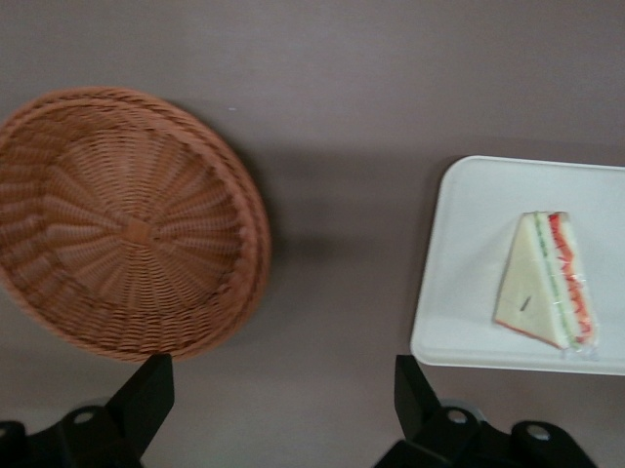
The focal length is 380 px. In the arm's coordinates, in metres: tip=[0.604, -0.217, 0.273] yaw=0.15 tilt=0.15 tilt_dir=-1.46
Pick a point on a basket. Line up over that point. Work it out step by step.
Basket: at (135, 246)
Spot straight below the gripper: (303, 209)
Error right in the picture ~ -0.192 m
Error up in the picture ~ -0.038 m
Picture right, in the arm's axes = (cos(yaw), sin(yaw)) = (cos(0.15), sin(0.15)) = (0.989, 0.149)
Picture up, in the arm's axes = (-sin(yaw), cos(yaw)) = (-0.149, 0.989)
Move = error right * picture right + error up * picture up = -0.192 * (0.989, 0.149) + (-0.038) * (-0.149, 0.989) = (-0.184, -0.066) m
Target = tip + move = (0.604, -0.217) + (-0.184, -0.066) = (0.420, -0.283) m
Length of the move = sqrt((-0.184)**2 + (-0.066)**2) = 0.195 m
Lined up to begin with (within 0.02 m)? 0.195 >= 0.02, so no
